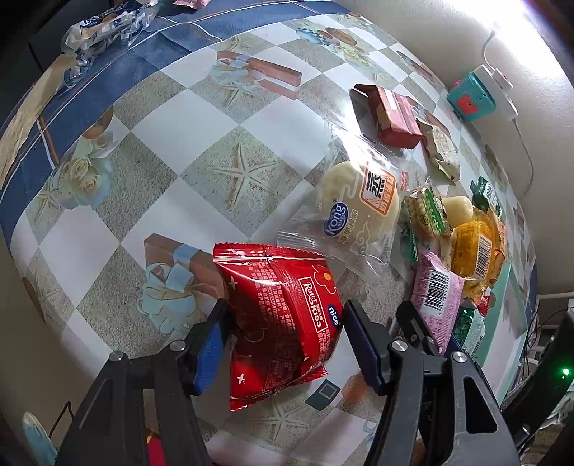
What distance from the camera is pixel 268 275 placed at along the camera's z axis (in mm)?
97

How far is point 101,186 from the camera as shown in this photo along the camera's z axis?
115 millimetres

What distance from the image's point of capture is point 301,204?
15.4 centimetres

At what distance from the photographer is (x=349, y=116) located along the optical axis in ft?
0.590

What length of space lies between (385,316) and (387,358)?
0.104 m

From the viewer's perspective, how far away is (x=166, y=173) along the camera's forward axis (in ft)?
0.428

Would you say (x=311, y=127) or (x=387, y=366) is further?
(x=311, y=127)

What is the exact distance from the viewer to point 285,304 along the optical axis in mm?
95

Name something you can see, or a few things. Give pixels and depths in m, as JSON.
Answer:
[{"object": "red snack packet", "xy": [283, 315], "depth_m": 0.093}, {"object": "checked tablecloth", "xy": [201, 118], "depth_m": 0.141}]

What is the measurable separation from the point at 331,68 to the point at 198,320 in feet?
0.911

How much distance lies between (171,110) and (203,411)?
8.98 inches

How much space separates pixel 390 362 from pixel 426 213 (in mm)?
139

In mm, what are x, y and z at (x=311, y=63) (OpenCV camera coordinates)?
(28, -203, 180)

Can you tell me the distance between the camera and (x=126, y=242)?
0.118 metres

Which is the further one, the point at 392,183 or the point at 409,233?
the point at 409,233

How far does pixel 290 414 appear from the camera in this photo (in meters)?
0.129

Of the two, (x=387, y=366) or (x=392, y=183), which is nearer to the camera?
(x=387, y=366)

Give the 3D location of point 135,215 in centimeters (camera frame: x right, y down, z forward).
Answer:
(-10.1, -2.1, 12.2)
